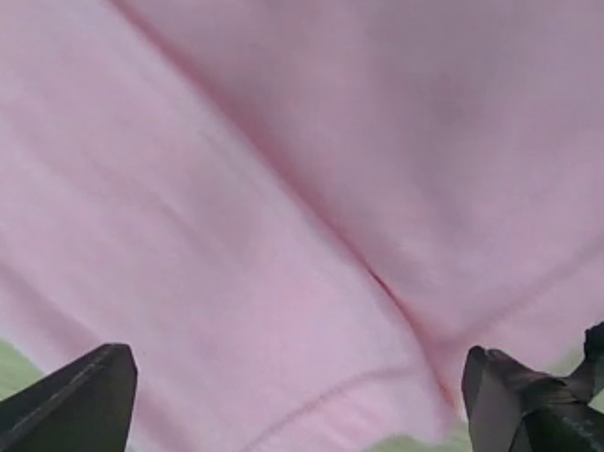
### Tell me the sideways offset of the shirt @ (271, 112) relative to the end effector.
8 millimetres to the left

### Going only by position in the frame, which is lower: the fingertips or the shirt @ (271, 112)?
the fingertips

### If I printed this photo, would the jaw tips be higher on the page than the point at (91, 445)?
yes

